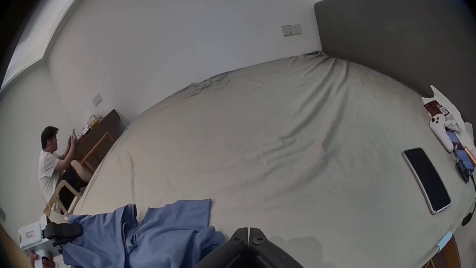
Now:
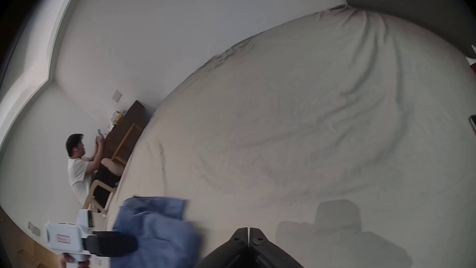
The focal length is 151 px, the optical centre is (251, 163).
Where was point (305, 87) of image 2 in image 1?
[255, 130]
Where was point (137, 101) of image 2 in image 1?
[114, 110]
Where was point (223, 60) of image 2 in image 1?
[199, 90]
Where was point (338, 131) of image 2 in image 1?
[269, 167]
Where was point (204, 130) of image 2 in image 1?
[171, 154]
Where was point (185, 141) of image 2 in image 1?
[154, 161]
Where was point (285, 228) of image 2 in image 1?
[220, 232]
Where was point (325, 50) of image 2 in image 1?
[282, 97]
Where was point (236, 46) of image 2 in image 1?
[214, 78]
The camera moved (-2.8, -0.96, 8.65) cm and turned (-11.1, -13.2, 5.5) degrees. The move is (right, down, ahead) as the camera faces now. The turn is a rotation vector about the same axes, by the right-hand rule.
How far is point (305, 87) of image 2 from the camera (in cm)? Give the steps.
Match in image 1: (255, 130)
Lens distortion: too large to triangulate
Estimated depth ~ 29.0 cm
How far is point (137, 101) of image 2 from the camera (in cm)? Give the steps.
Match in image 1: (114, 110)
Lens distortion: too large to triangulate
Estimated depth ~ 132.9 cm
